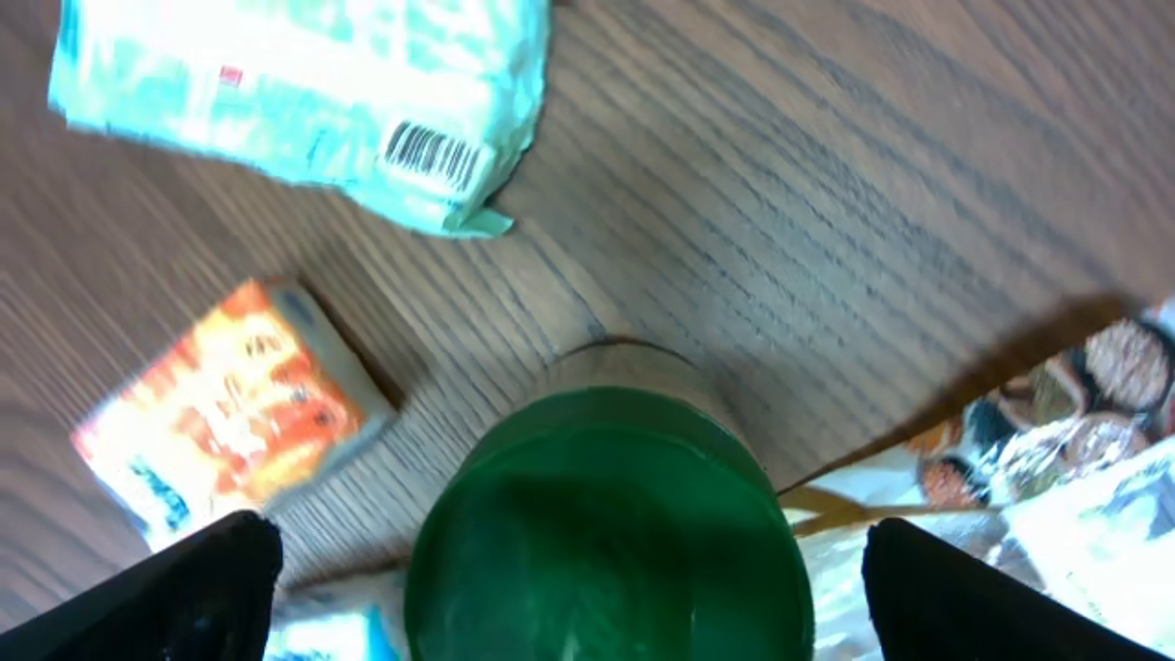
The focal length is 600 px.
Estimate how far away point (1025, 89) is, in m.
0.15
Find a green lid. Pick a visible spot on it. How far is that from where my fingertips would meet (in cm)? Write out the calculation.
Where the fingertips would meet: at (581, 546), depth: about 9.5 cm
Green lid: at (610, 524), depth: about 8.3 cm
Ahead = object depth - fingertip depth = 8.3 - 9.5 = -1.2 cm
Right of the fingertips: about 0.4 cm
Down from the fingertips: about -0.8 cm
Straight-line distance = sqrt(ahead^2 + right^2 + down^2) = sqrt((-1.2)^2 + 0.4^2 + (-0.8)^2) = 1.5 cm
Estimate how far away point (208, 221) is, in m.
0.18
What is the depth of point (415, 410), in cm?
18.1
